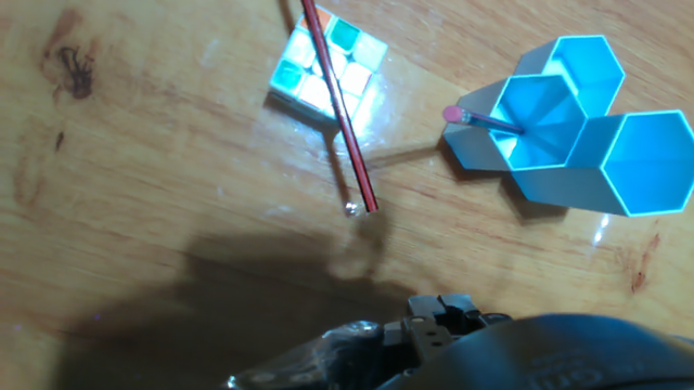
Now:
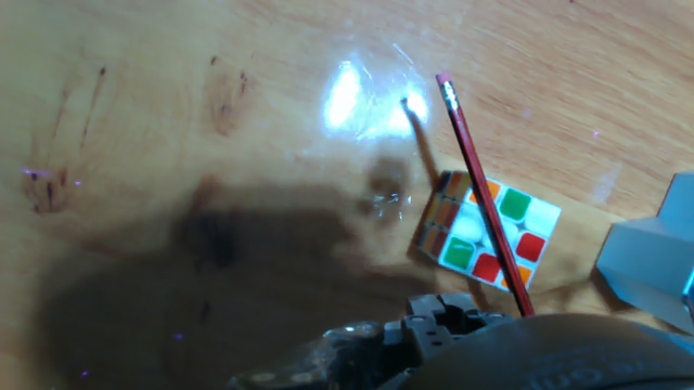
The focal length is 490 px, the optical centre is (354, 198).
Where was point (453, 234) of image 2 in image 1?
[284, 57]
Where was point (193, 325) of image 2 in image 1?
[47, 152]
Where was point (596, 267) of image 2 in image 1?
[443, 136]
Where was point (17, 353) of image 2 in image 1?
out of view
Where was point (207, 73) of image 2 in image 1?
out of view
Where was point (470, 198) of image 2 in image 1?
[301, 24]
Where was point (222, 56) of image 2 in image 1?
out of view
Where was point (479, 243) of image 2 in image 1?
[309, 69]
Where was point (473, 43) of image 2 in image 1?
out of view
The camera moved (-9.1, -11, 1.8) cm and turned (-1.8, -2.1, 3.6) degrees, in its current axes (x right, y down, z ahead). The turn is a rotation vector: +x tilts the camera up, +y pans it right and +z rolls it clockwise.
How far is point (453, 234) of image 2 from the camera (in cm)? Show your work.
In image 1: (284, 57)
Lens distortion: small
Corrected for the turn = (284, 57) rotated by (1.8, 2.1, -3.6) degrees = (292, 45)
Disparity in y = 45 - 234 = -189 px
Pixels from centre = 45 - 198 = -153 px
Depth = (focal length * move down - pixels from centre * move ahead) / disparity = (490 * (-11) - (-153) * 1.8) / (-189) = (-5390 - (-275.4)) / (-189) = -5114.6 / (-189) = 27.1 cm
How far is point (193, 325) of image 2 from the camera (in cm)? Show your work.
In image 1: (47, 152)
Lens distortion: small
Corrected for the turn = (47, 152) rotated by (1.8, 2.1, -3.6) degrees = (68, 156)
Disparity in y = 156 - 325 = -169 px
Pixels from centre = 156 - 198 = -42 px
Depth = (focal length * move down - pixels from centre * move ahead) / disparity = (490 * (-11) - (-42) * 1.8) / (-169) = (-5390 - (-75.6)) / (-169) = -5314.4 / (-169) = 31.4 cm
